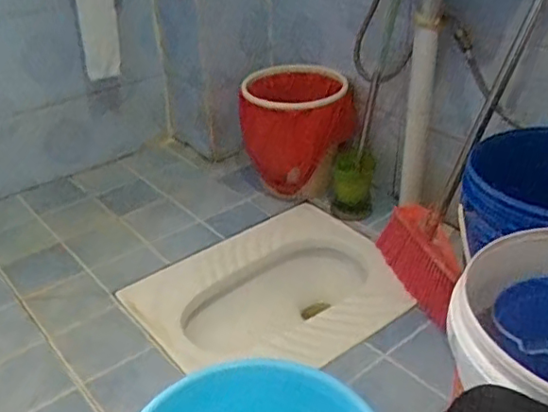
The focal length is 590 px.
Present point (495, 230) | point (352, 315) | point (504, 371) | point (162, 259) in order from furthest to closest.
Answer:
point (162, 259) > point (352, 315) > point (495, 230) > point (504, 371)

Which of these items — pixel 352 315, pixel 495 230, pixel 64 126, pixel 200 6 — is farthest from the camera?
pixel 64 126

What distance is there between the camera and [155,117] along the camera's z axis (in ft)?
5.315

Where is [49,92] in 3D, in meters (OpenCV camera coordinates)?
(-0.555, -0.282, 1.450)

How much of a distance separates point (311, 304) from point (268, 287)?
14.8 centimetres

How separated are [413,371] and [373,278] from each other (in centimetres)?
36.1

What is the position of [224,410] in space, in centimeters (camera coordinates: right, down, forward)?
(-7.1, 29.2, 83.8)

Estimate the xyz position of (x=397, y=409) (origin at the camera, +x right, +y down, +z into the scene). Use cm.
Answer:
(20.6, 34.0, 97.8)

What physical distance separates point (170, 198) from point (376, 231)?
22.49 inches

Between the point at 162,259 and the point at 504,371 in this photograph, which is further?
the point at 162,259

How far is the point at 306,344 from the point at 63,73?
35.04 inches

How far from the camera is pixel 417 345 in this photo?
41.18 inches

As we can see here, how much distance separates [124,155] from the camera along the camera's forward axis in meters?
1.669

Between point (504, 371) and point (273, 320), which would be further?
point (273, 320)

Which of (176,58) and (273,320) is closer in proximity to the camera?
(273,320)

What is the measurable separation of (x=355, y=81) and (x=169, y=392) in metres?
0.851

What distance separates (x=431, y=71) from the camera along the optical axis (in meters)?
1.153

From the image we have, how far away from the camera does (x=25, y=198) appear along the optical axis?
4.888 feet

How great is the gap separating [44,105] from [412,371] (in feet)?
3.507

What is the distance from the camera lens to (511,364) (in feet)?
1.782

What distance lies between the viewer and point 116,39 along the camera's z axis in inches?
57.47

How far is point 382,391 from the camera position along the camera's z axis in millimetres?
991

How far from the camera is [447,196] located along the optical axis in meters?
1.531
